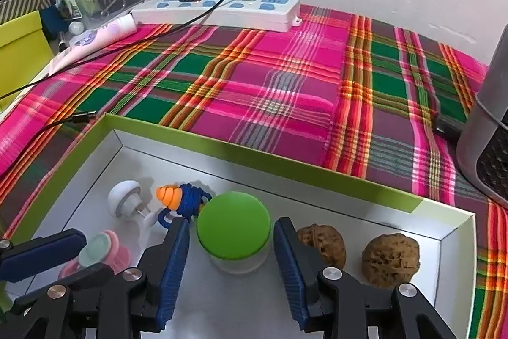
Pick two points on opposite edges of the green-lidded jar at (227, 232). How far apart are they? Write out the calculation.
True size ≈ 3.2 cm
Edge pixels: (197, 232), (270, 232)
Size in pixels = 270 − 197 = 73 px
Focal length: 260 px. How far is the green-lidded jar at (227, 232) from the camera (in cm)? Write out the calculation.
Depth = focal length × true size / size in pixels = 260 × 3.2 / 73 = 11.4 cm
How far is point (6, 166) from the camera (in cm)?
20.3
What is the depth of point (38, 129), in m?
0.229
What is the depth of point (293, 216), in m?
0.142
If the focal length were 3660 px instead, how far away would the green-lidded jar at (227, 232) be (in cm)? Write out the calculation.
Depth = focal length × true size / size in pixels = 3660 × 3.2 / 73 = 160.4 cm
